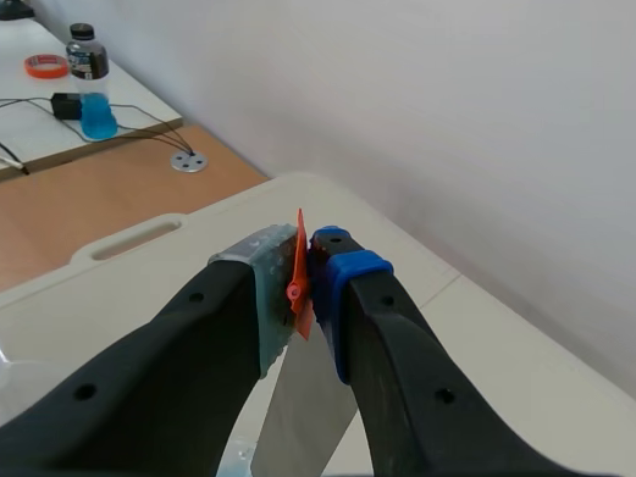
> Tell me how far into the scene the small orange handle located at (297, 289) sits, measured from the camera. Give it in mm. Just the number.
121
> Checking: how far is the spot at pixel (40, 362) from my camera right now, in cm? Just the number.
42.8
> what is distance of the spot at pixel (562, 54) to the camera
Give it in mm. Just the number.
518
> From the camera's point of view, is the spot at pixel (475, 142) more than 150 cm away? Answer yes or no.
no
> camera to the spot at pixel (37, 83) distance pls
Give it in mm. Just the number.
1122
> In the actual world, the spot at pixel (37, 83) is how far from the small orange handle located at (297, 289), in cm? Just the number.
123.9
